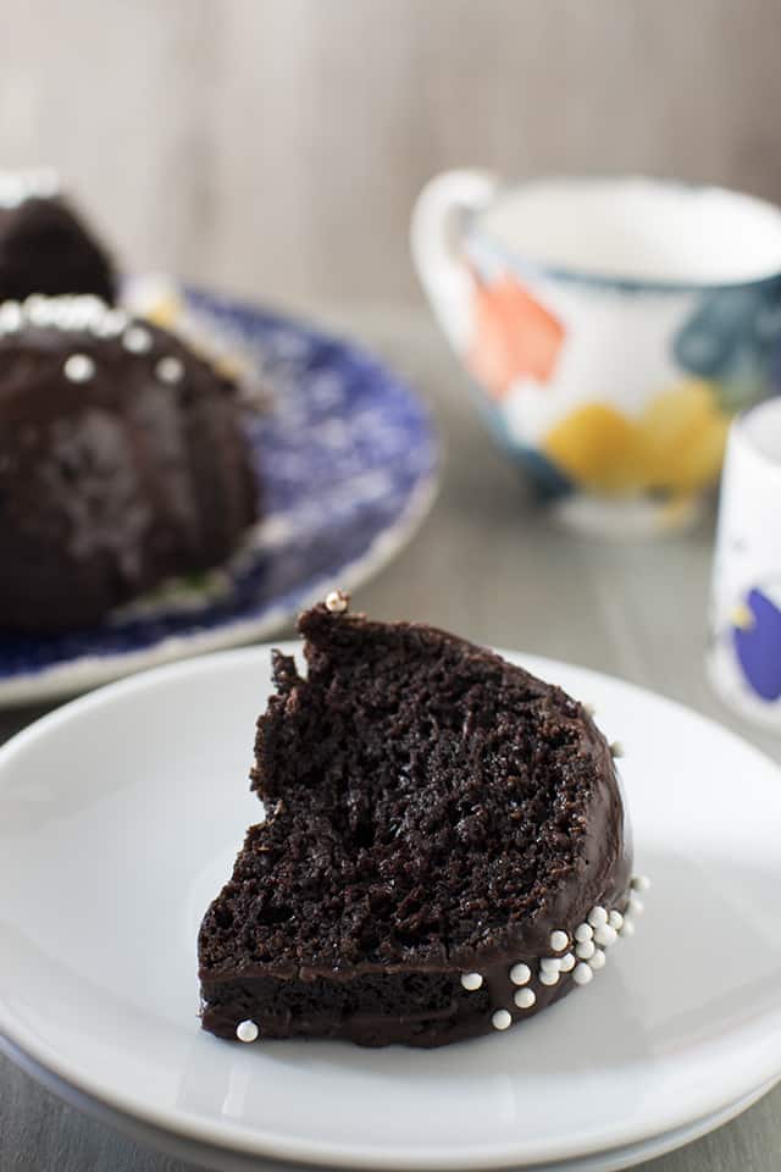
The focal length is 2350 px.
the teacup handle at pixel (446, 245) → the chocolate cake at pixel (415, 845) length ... 246 millimetres.
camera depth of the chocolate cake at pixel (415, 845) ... 456 millimetres.
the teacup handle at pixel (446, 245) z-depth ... 655 millimetres.
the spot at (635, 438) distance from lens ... 628 millimetres.
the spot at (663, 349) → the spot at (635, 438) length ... 27 millimetres.
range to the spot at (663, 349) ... 615 millimetres.
